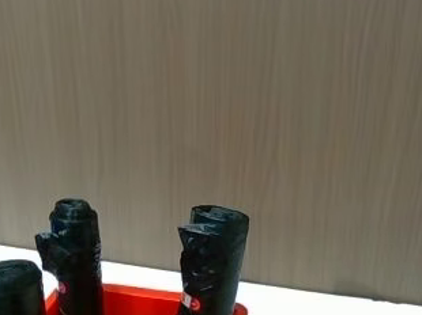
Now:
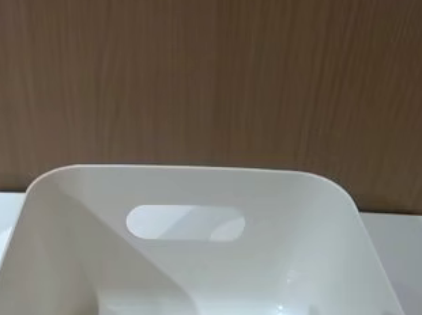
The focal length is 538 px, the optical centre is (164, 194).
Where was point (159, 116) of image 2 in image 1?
out of view
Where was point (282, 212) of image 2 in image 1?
out of view
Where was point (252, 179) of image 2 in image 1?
out of view
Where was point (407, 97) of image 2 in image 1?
out of view
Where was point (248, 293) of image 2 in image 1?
out of view
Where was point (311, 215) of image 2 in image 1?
out of view
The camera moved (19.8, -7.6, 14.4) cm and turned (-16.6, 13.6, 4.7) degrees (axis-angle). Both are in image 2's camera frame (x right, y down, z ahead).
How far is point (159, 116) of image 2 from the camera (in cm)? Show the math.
Same point in image 1: out of view, so can't triangulate
Estimated depth ≈ 44.4 cm
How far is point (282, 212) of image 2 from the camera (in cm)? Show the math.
Same point in image 1: out of view, so can't triangulate
Estimated depth ≈ 35.1 cm
